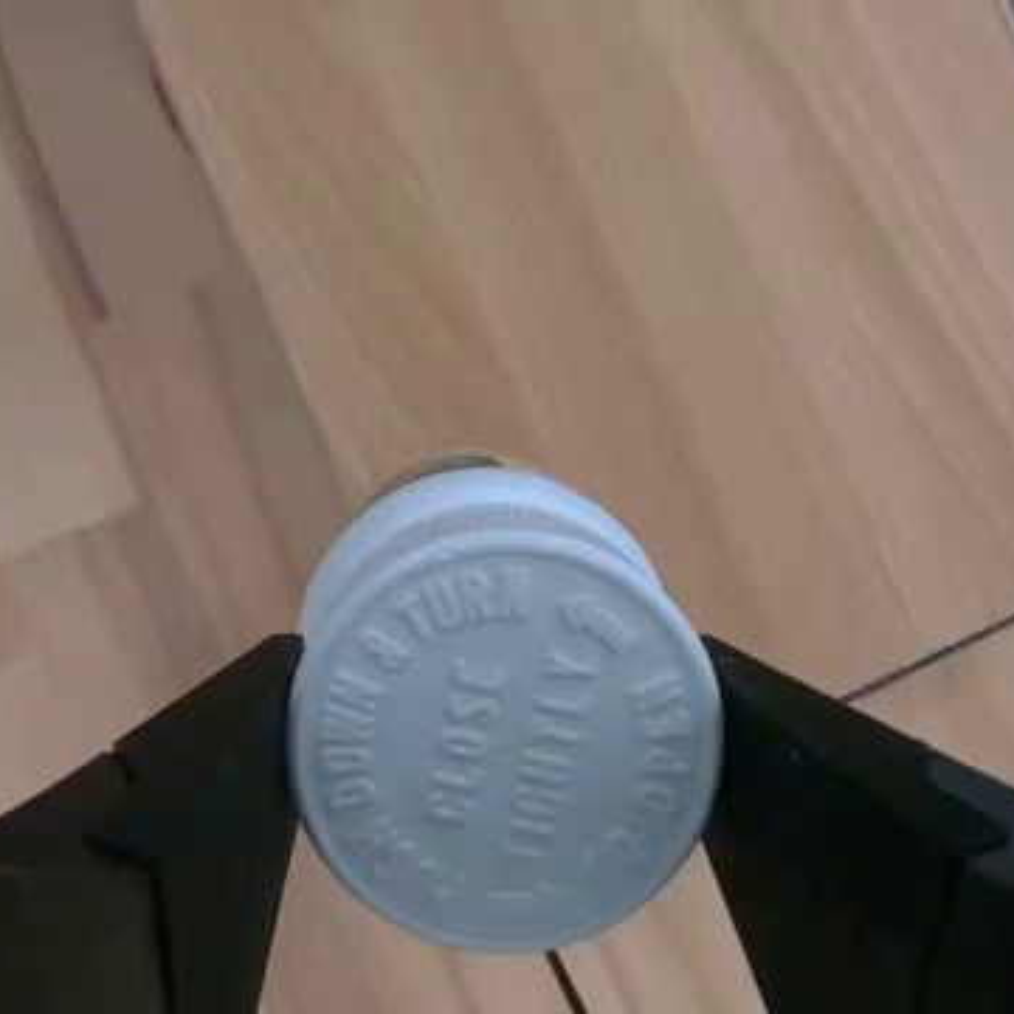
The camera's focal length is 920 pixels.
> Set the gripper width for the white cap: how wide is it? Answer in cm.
About 4.2 cm
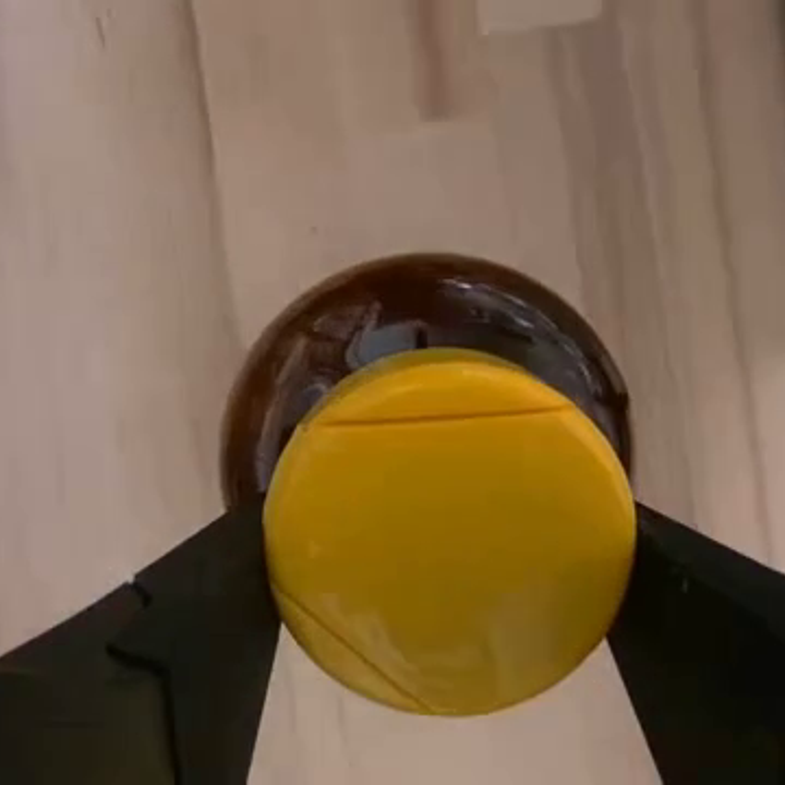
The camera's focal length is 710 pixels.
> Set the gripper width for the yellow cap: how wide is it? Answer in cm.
About 4.5 cm
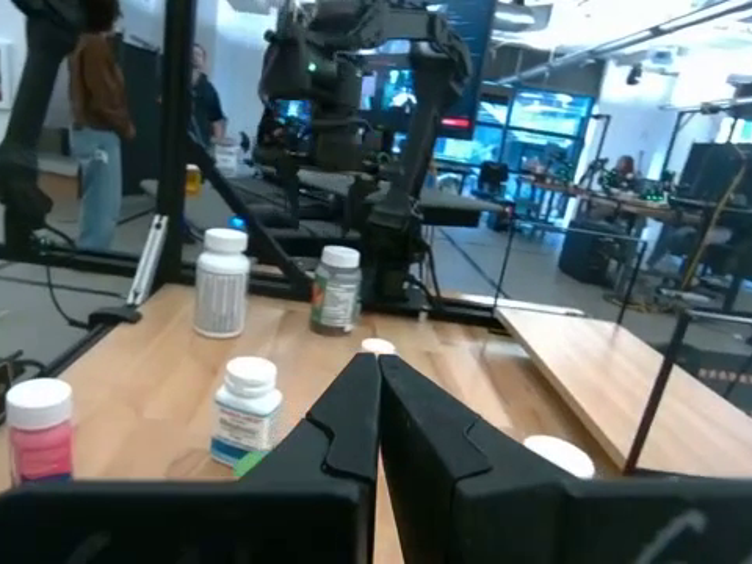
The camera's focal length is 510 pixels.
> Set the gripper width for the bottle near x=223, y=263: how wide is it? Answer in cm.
About 6.1 cm
